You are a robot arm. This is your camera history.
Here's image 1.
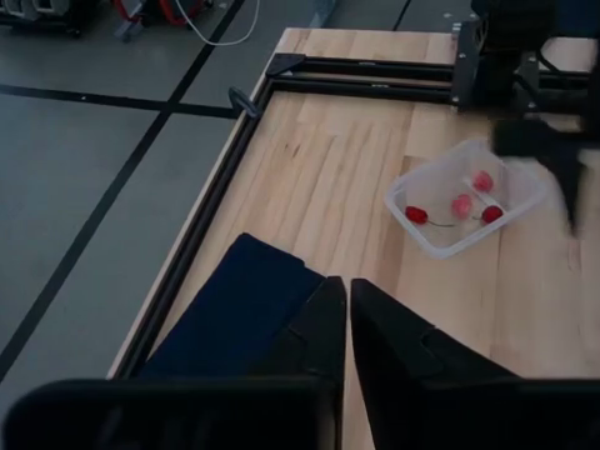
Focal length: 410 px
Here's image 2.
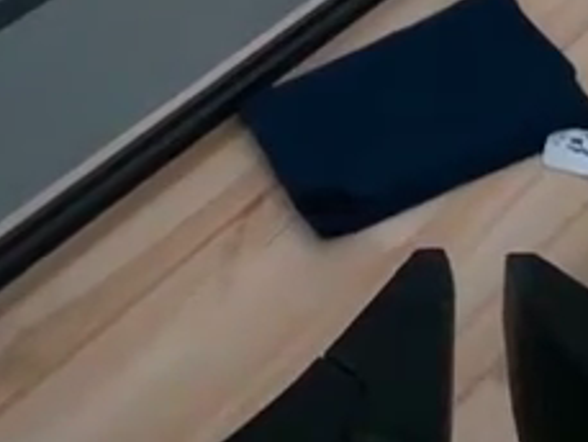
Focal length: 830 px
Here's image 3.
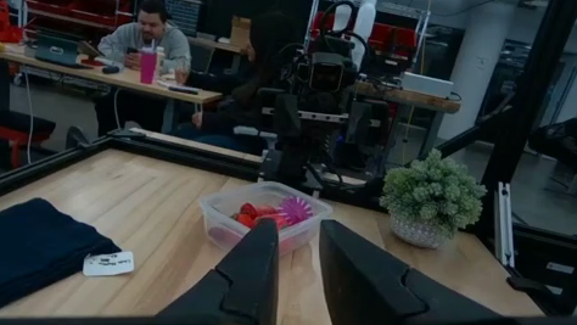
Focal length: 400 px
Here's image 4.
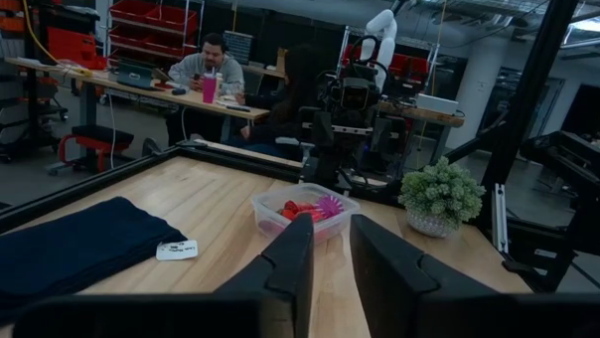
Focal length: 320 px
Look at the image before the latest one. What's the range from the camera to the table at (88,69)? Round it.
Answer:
7 ft
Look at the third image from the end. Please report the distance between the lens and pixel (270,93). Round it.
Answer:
2 ft
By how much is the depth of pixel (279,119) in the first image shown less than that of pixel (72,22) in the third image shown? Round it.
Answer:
14 ft
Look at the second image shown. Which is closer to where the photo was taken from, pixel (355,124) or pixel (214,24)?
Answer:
Pixel (355,124)
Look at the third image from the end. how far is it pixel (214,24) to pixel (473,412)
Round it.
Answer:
5 ft
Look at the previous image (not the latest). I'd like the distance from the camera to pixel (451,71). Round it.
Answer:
17 ft
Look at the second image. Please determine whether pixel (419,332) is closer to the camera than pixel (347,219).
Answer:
Yes
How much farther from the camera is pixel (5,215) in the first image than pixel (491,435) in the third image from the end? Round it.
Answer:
5 ft
